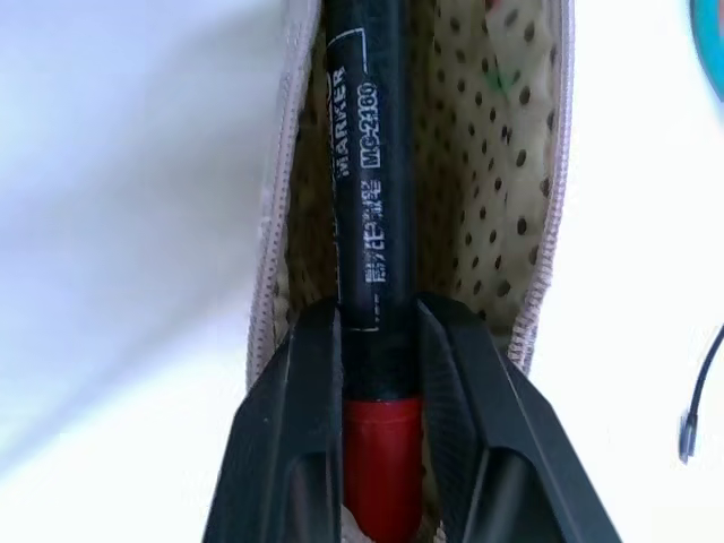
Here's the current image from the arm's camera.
I'd like to know the distance between the black marker near (368, 171) and the spot at (112, 421).
(A) 260 mm
(B) 141 mm
=> B
How far away from the viewer does the black marker near (368, 171) sit?
(A) 39 mm
(B) 26 mm
(C) 88 mm
(D) 59 mm
=> C
Please report the distance between the lens and the spot at (444, 119).
(A) 123 mm
(B) 64 mm
(C) 18 mm
(D) 34 mm
=> A
From where this photo was taken, how far away is the spot at (516, 216)?
(A) 41 mm
(B) 63 mm
(C) 98 mm
(D) 151 mm
=> C
What's the z-distance of the spot at (546, 163) from the camera?
(A) 348 mm
(B) 91 mm
(C) 178 mm
(D) 681 mm
=> B
